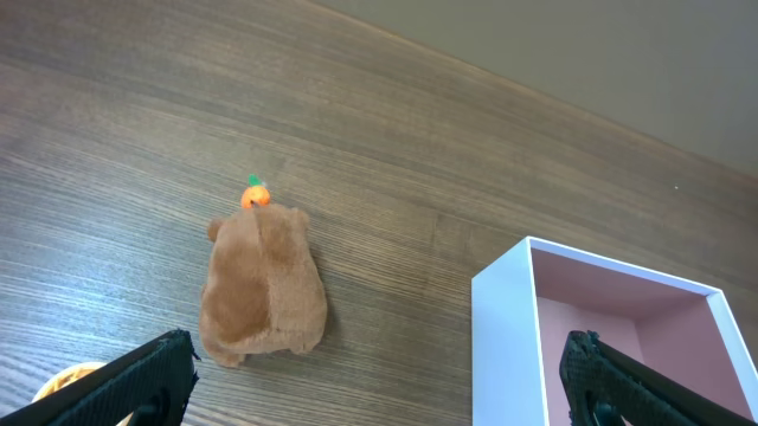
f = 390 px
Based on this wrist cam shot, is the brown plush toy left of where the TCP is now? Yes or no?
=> Yes
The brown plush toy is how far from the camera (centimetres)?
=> 22.1 centimetres
